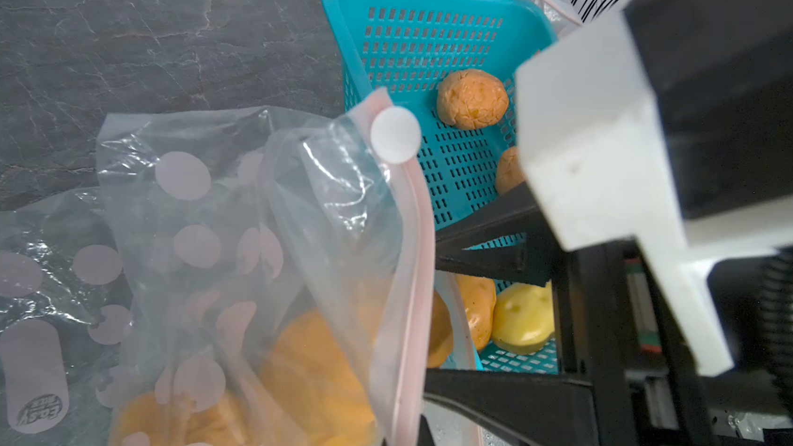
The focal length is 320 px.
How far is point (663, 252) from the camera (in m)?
0.061
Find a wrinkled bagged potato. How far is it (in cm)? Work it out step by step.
Position in the image: (472, 98)
Edge pixels: (437, 105), (506, 93)
Size in pixels = sqrt((506 - 437)^2 + (105 - 93)^2) = 70 px
Actual size: about 8.2 cm
Depth = focal length * actual size / size in pixels = 320 * 8.2 / 70 = 37.5 cm
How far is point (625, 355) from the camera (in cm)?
9.6
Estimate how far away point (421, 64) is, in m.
0.342
